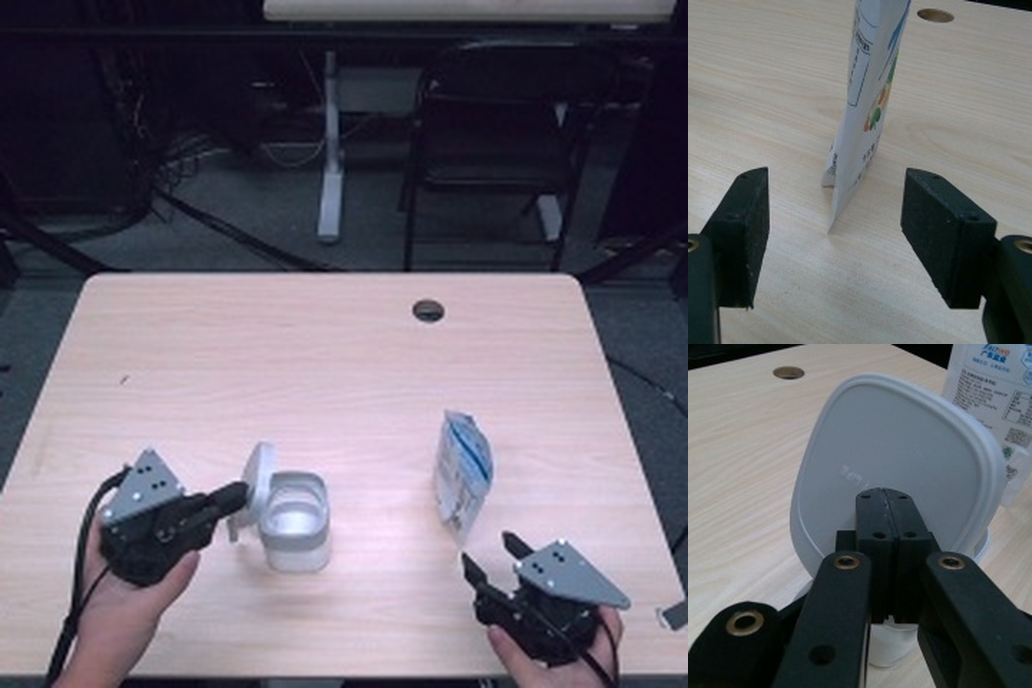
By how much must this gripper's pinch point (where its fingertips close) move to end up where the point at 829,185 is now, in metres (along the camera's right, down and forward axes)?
(-0.011, 0.003, 0.097)

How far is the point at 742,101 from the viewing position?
0.861 feet

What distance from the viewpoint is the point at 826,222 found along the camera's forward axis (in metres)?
0.190

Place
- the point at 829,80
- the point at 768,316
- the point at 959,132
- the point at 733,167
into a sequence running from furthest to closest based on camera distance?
the point at 829,80 > the point at 959,132 > the point at 733,167 > the point at 768,316

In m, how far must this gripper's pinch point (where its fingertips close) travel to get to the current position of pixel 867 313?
0.079

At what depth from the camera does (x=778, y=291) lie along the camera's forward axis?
15.6cm

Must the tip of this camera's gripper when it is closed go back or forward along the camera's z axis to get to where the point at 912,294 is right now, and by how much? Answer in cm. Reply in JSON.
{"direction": "forward", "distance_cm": 5.6}

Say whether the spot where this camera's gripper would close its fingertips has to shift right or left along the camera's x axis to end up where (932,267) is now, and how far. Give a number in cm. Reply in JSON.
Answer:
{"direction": "right", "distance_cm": 2.9}

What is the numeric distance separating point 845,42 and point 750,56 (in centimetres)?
11.2

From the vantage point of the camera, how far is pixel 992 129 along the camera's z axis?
0.280 metres

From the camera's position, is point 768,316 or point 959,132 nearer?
point 768,316

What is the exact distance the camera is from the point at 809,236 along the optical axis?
182 millimetres

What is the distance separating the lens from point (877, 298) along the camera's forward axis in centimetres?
16.4

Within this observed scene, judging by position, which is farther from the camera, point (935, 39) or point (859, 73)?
point (935, 39)

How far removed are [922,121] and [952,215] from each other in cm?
20.7

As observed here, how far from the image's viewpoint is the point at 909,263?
0.594ft

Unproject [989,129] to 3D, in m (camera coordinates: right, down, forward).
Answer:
(0.106, -0.035, 0.279)

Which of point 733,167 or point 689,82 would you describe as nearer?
point 733,167

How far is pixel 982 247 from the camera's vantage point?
0.077m

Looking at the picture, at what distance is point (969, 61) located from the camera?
36.2 cm

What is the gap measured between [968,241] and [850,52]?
0.266 feet

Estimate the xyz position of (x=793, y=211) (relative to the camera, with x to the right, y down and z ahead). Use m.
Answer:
(-0.042, 0.025, 0.192)

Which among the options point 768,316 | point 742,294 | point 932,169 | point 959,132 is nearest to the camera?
point 742,294

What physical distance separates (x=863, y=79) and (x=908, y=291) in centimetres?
11.2

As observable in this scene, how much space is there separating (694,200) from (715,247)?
0.140 meters

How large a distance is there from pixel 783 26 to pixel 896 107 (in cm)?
19.8

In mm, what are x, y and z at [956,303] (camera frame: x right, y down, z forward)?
(24, 33, 83)
